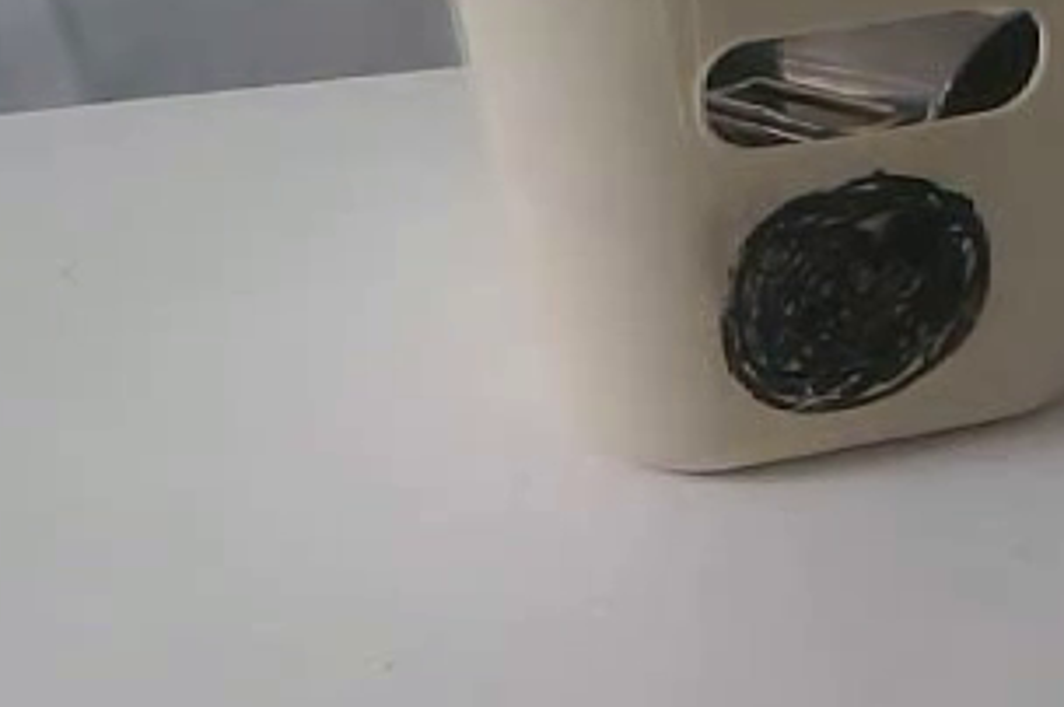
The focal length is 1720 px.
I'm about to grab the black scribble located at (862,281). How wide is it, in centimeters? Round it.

7 cm

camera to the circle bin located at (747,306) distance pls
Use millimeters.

403 mm

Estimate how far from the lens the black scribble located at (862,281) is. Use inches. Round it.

16 in

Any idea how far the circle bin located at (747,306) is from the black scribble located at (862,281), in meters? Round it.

0.03 m

